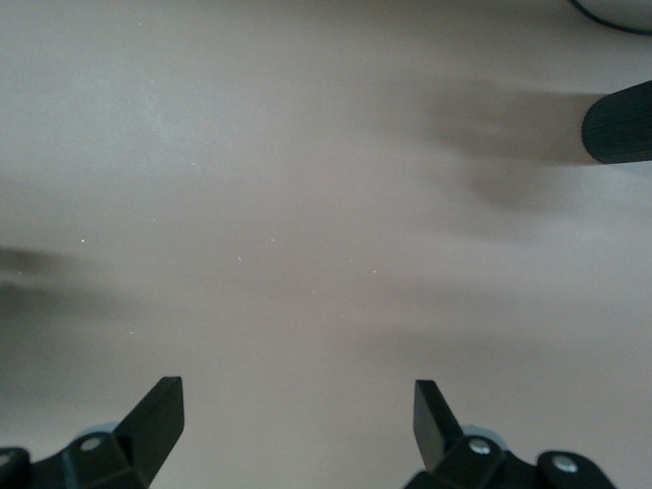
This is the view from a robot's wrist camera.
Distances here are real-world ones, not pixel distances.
- How far is pixel (622, 358) to pixel (49, 104)?
- 0.903 meters
- Tell me: pixel (540, 388) or pixel (116, 459), which is nearer the camera?
- Pixel (116, 459)
- Range to pixel (622, 358)?
- 0.597 meters
